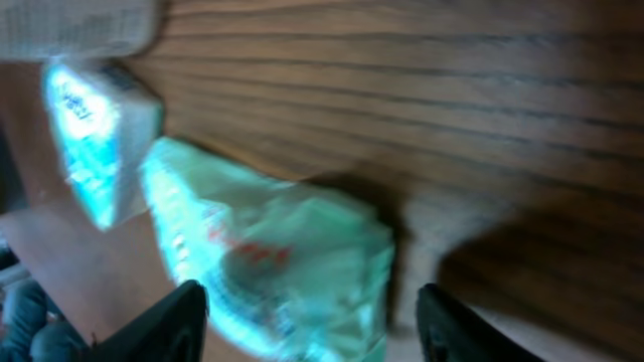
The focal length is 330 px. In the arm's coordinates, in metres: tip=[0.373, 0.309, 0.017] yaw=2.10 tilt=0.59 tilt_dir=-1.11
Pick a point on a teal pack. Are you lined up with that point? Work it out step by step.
Teal pack: pixel (283, 245)
Where the gripper would land: (318, 299)
Gap right in the image ≈ -0.013 m
Gap up in the image ≈ 0.014 m
Image right, in the arm's axes = (cos(yaw), sin(yaw)) = (cos(2.10), sin(2.10)) = (-0.505, 0.863)
Image up, in the arm's axes = (-sin(yaw), cos(yaw)) = (-0.863, -0.505)
Move = gap right * image right + gap up * image up = -0.013 * (-0.505, 0.863) + 0.014 * (-0.863, -0.505) = (-0.006, -0.018) m
Goal = tip + move = (0.373, 0.309) + (-0.006, -0.018) = (0.367, 0.291) m
Distance to move = sqrt((-0.006)^2 + (-0.018)^2) = 0.019 m
Lined up (within 0.02 m)? 0.019 < 0.02, so yes
